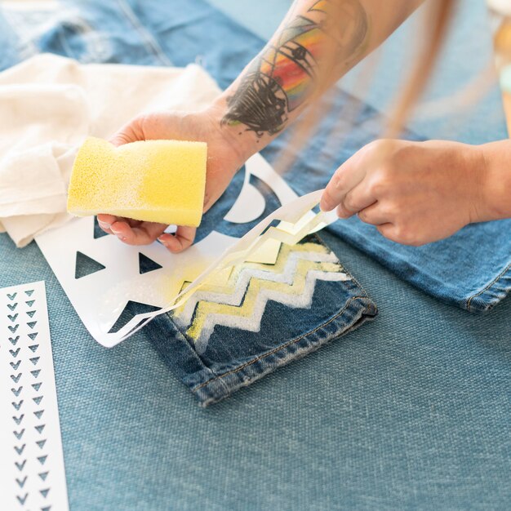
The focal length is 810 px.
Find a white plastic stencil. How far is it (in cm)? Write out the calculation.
Location: (163, 267)
Edges: (65, 291), (317, 201)
Size in pixels = √((317 − 65)² + (291 − 201)²) = 268 px
Actual size ≈ 23.0 cm
Depth = focal length × actual size ÷ size in pixels = 810 × 23.0 ÷ 268 = 69.5 cm
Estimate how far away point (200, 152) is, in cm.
66.6
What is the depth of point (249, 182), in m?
0.785
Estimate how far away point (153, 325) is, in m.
0.656
